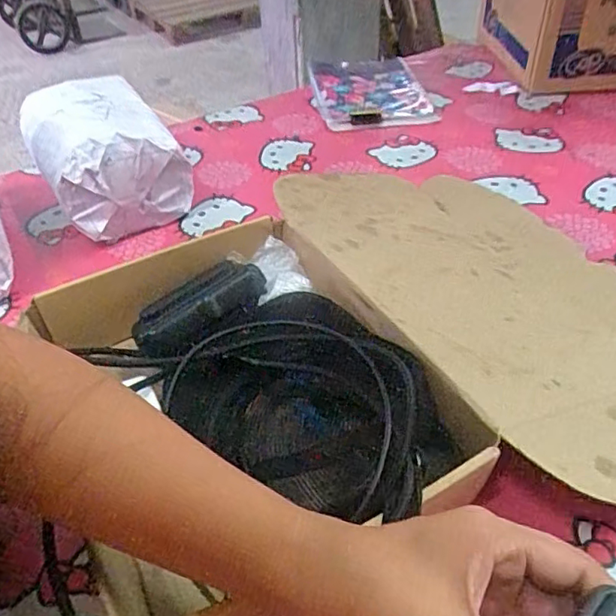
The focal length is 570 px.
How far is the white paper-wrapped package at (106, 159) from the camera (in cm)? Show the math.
Edges: (63, 81), (152, 227)
Actual size ~ 18.2 cm
Size in the image = sqrt((152 - 63)**2 + (227 - 81)**2) = 171 px
Depth = focal length * actual size / size in the image = 570 * 18.2 / 171 = 60.7 cm
